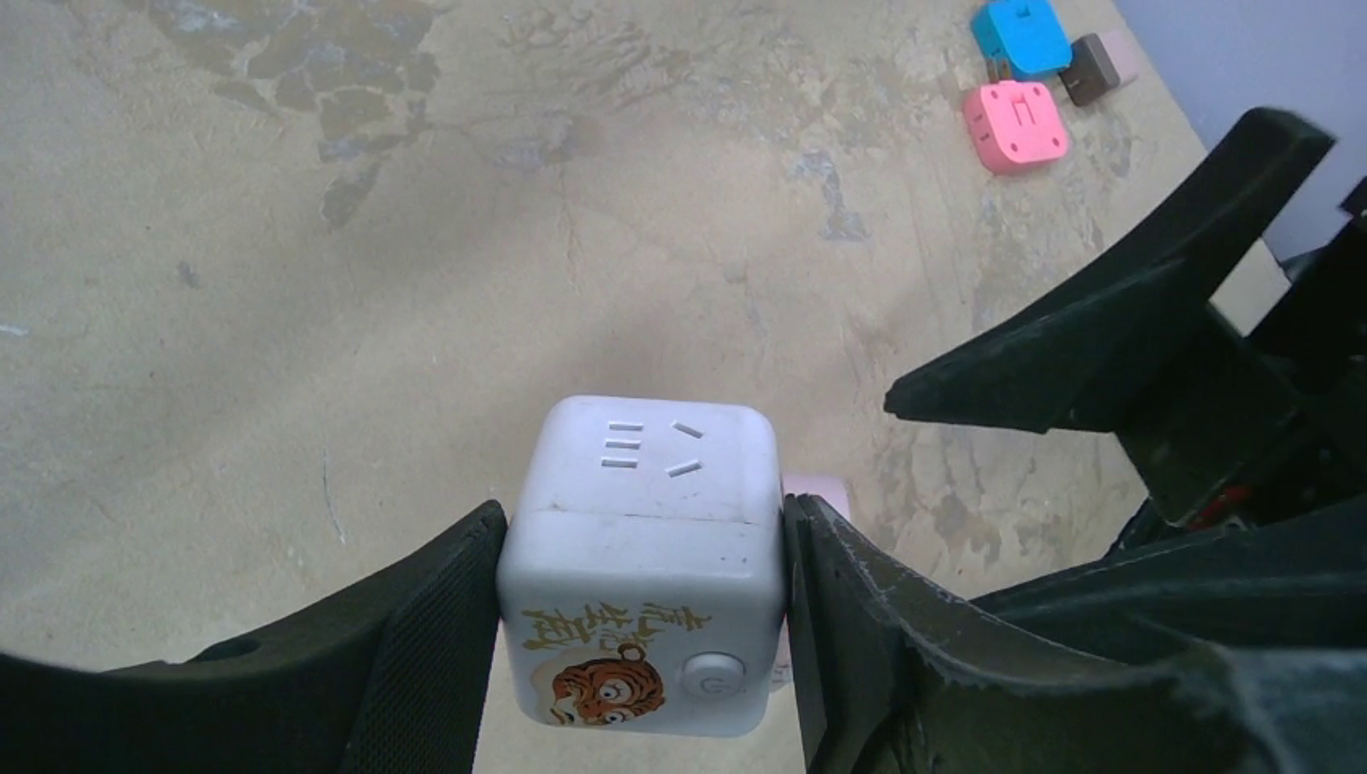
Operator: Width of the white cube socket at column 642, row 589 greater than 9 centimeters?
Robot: No.
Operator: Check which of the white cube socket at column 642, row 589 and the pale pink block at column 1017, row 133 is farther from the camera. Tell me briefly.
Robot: I'd go with the pale pink block.
